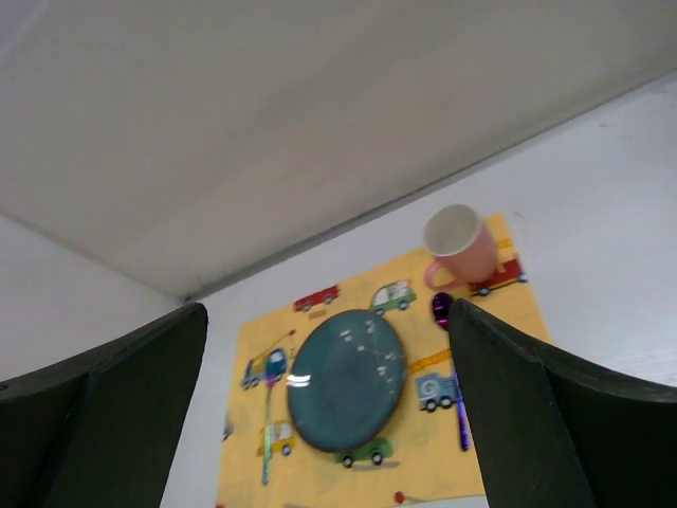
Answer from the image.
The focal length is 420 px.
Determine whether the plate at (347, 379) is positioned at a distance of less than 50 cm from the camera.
No.
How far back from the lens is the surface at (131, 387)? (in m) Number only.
0.097
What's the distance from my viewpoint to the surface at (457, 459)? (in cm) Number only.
48.6
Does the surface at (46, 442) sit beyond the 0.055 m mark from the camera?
Yes.
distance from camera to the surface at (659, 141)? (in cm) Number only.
54.0
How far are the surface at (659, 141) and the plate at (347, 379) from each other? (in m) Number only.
0.535
